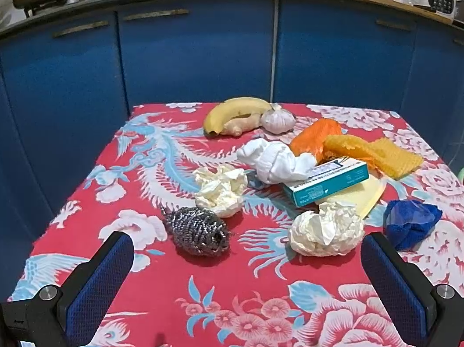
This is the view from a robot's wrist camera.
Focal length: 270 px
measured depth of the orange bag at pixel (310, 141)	36.3 cm.
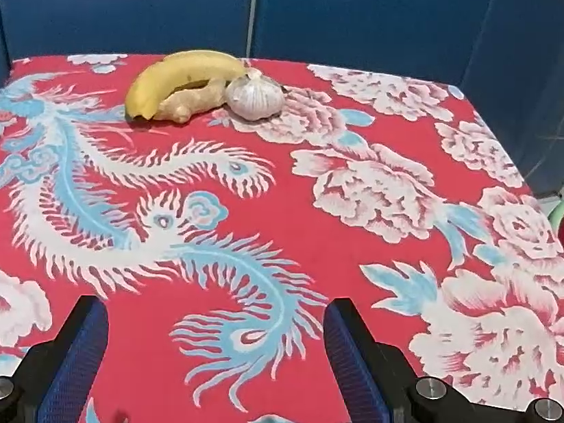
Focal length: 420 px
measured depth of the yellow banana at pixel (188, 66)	41.3 cm.
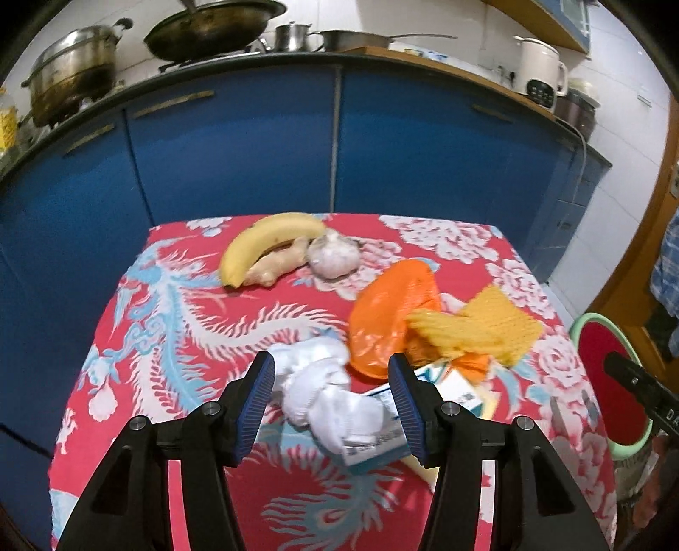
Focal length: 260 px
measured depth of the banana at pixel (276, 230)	29.0 cm.
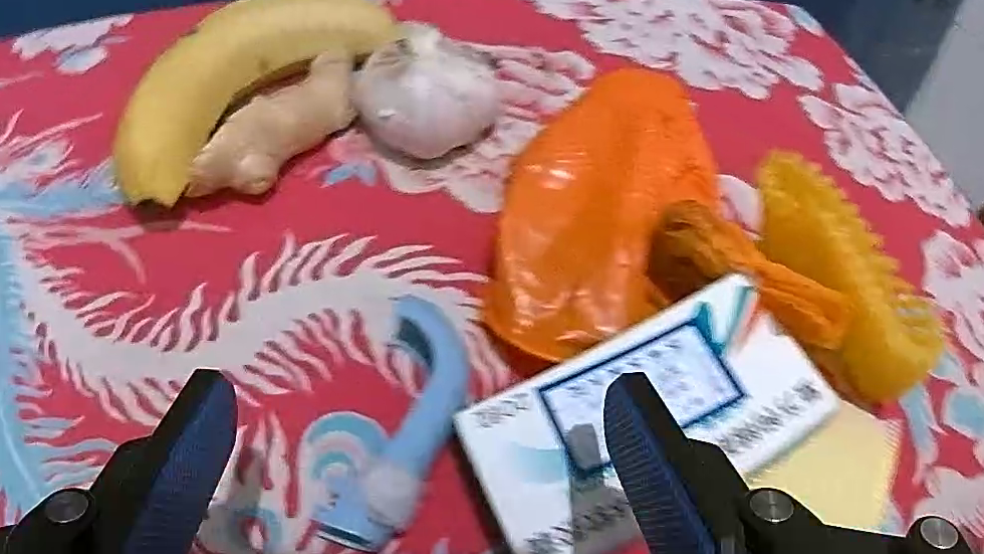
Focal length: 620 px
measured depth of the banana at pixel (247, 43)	24.0 cm.
